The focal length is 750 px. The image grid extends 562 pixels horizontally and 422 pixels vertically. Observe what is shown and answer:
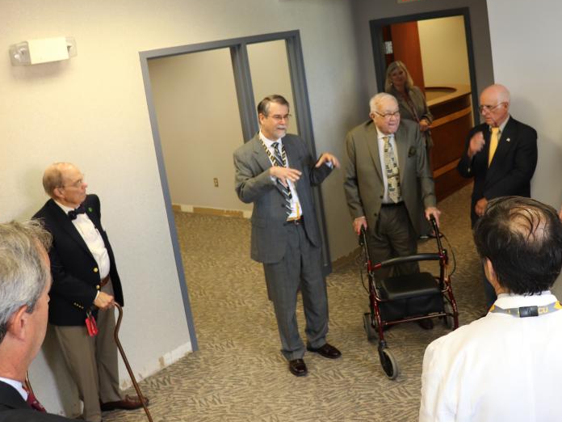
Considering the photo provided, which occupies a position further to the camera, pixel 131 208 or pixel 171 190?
pixel 171 190

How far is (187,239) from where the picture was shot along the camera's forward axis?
353 inches

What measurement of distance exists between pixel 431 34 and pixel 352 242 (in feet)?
23.8

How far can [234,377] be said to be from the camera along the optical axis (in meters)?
5.12

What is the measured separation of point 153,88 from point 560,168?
6500mm

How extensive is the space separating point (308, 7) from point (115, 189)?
105 inches

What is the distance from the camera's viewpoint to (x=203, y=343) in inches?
226

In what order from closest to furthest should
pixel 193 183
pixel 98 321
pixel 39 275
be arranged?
pixel 39 275
pixel 98 321
pixel 193 183

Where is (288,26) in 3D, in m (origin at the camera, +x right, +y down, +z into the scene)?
(0.07, -1.58, 6.44)

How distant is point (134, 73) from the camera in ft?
16.8

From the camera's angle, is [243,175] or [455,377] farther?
[243,175]

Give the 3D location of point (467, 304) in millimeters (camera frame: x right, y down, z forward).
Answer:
(1418, 711, 5695)

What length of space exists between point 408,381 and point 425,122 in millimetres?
3101

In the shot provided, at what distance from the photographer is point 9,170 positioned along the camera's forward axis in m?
4.41

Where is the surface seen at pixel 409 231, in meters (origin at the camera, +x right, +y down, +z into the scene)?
(0.93, 0.15, 5.39)

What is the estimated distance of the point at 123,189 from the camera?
5.07 m

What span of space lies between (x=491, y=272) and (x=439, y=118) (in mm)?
7345

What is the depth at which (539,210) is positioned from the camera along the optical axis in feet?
6.42

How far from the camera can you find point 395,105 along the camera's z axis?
5.19 meters

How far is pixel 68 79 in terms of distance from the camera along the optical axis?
4.72 m

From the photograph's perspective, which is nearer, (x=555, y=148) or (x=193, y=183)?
(x=555, y=148)

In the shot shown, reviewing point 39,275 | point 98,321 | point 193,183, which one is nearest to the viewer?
point 39,275

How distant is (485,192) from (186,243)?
453 centimetres
